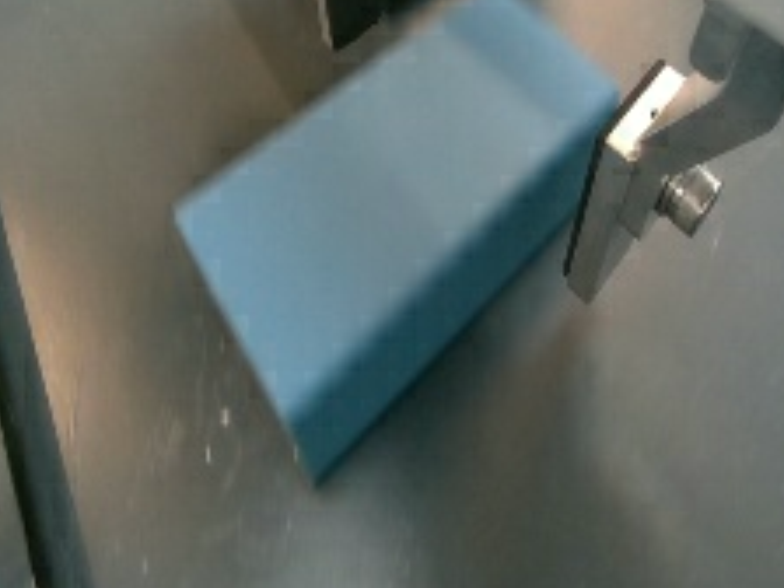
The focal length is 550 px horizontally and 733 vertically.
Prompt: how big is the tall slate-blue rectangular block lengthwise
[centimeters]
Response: around 9.8 centimetres

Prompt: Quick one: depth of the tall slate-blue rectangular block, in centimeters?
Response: Roughly 11.7 centimetres.

